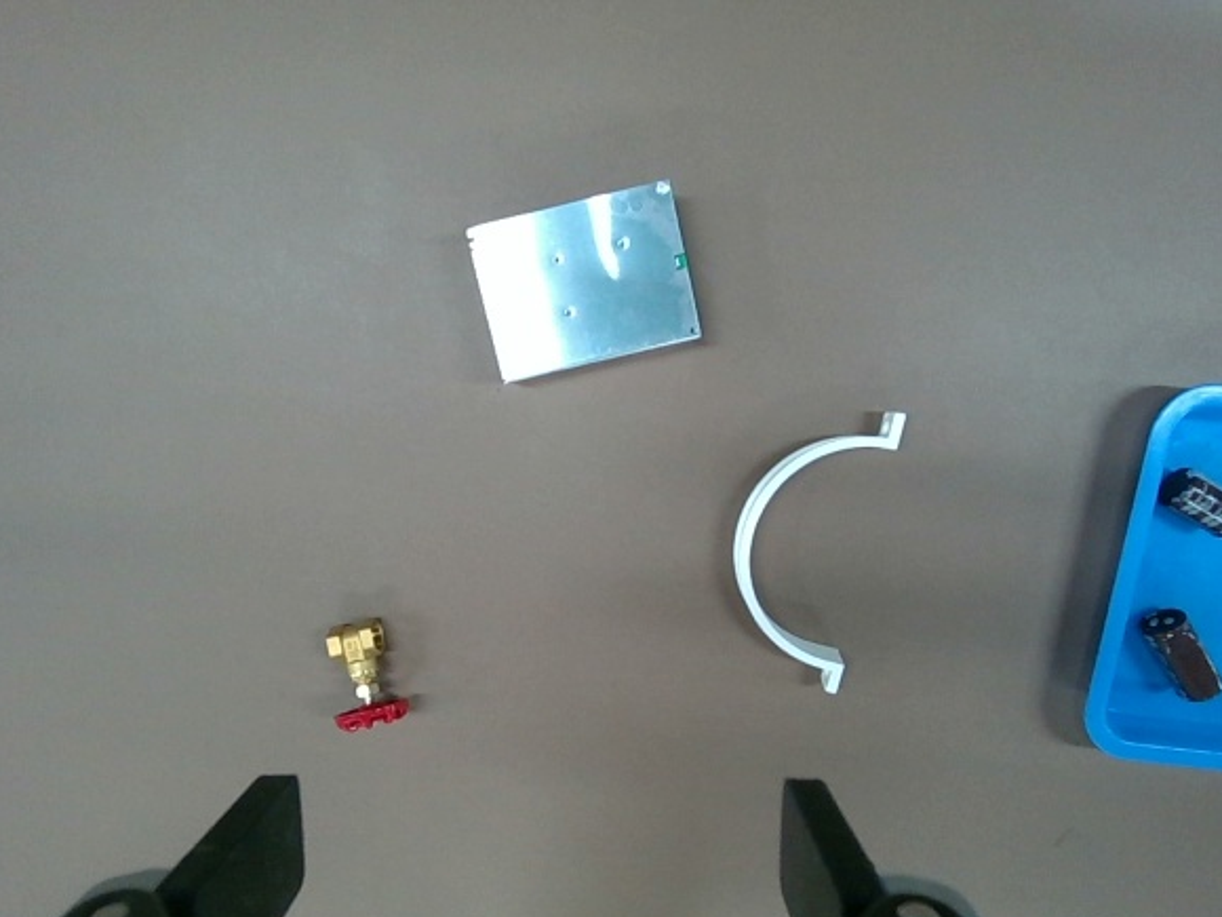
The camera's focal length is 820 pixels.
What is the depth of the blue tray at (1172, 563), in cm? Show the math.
Actual span ~ 25.6 cm
Opposite edges: (1172, 401), (1172, 764)
Span in pixels = 764 - 401 = 363 px
Depth = focal length * actual span / span in pixels = 820 * 25.6 / 363 = 57.8 cm
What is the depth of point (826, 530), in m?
0.58
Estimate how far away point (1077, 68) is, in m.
0.52
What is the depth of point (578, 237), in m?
0.51
